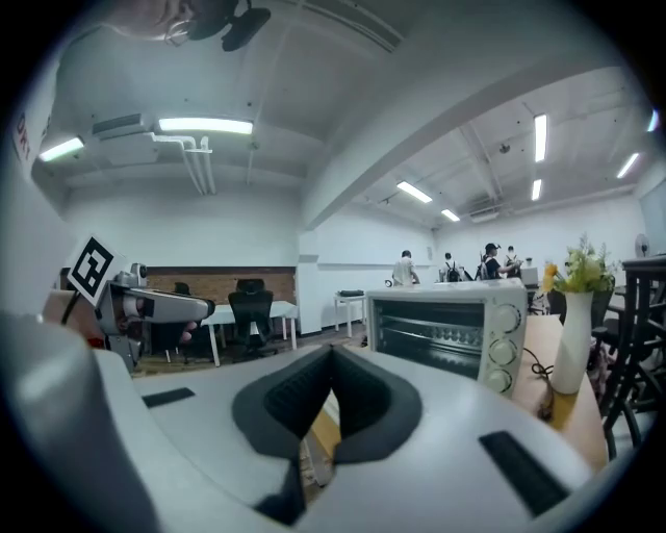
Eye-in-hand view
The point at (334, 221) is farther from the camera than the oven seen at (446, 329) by 3.3 meters.
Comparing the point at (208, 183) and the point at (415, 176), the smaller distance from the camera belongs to the point at (208, 183).
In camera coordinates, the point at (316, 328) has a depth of 3.1 meters.
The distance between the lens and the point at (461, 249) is 4.8 meters.
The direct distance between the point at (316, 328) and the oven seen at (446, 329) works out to 3.0 meters.
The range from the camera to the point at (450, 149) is 2.3 meters.
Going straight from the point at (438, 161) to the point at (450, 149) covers 0.4 meters.
